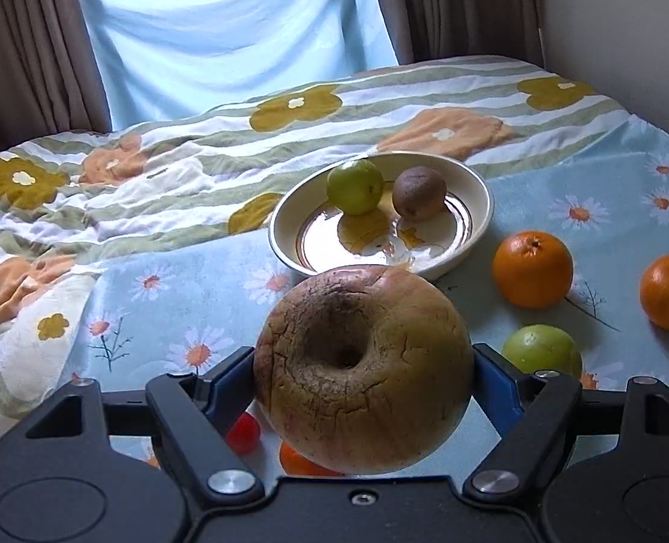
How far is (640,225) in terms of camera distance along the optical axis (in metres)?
0.34

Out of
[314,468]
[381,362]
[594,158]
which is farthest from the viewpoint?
[594,158]

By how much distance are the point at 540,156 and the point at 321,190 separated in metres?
0.54

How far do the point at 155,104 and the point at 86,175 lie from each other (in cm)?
53.7

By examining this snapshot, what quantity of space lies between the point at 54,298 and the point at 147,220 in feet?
0.91

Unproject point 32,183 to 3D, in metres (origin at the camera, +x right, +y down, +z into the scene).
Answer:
(-0.898, -0.248, 1.086)

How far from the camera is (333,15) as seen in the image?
1.47 metres

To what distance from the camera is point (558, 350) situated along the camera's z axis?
0.743 feet

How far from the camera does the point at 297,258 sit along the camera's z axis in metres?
0.40

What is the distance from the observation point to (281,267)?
41.4cm

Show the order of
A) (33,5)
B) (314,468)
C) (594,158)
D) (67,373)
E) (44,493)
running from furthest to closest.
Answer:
(33,5)
(594,158)
(67,373)
(314,468)
(44,493)

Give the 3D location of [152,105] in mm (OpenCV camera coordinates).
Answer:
(-732, -648, 1584)

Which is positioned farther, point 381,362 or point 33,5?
point 33,5

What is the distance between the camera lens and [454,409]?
120 millimetres

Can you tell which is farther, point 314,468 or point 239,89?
point 239,89

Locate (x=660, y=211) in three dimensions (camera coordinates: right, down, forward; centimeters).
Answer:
(31.9, -5.6, 35.1)

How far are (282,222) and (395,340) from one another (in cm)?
31.1

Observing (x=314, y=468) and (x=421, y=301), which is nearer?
(x=421, y=301)

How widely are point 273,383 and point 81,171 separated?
1.37 meters

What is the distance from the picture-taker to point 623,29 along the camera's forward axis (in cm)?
89.3

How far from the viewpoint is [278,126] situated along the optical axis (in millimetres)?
1132

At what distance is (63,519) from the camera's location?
48 millimetres

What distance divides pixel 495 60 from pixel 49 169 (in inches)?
58.52
